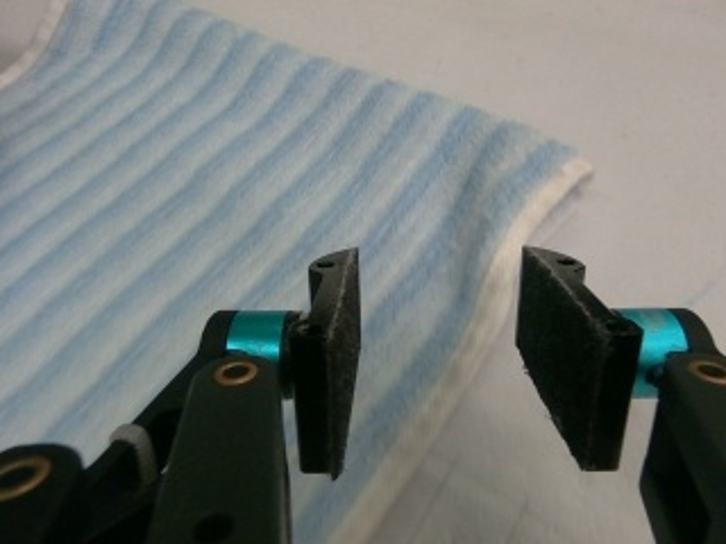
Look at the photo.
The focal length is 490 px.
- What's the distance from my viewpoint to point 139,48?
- I'd estimate 10.2 in.
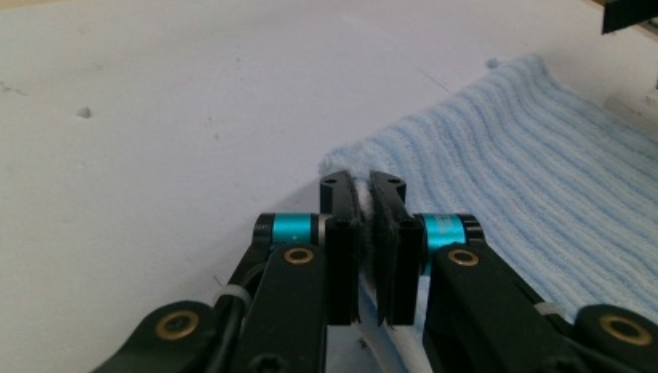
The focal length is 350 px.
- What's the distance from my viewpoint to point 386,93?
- I'd estimate 8.6 in.
